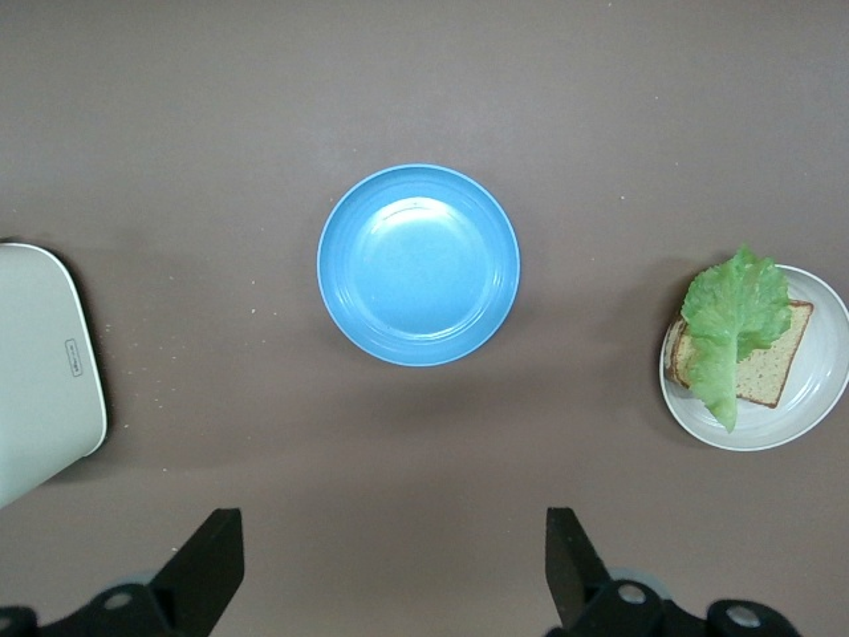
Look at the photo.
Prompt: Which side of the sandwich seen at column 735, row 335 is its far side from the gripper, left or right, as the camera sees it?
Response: right

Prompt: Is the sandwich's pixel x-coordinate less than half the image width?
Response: no

